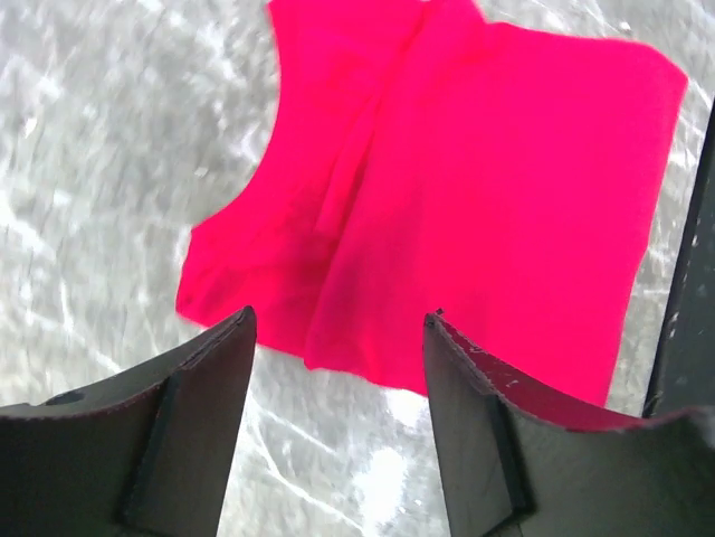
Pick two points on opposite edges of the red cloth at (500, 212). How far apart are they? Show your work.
Physical size ≈ 24.1 cm
Edges: (266, 152), (643, 249)
Apparent size = sqrt((643 - 266)^2 + (249 - 152)^2) = 389 px
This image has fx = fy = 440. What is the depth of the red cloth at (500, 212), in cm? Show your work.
Depth = focal length * physical size / apparent size = 440 * 24.1 / 389 = 27.3 cm
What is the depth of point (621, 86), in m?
0.274
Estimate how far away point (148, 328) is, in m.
0.255
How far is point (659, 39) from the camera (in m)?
0.293
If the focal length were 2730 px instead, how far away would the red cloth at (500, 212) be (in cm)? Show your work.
Depth = focal length * physical size / apparent size = 2730 * 24.1 / 389 = 169.1 cm
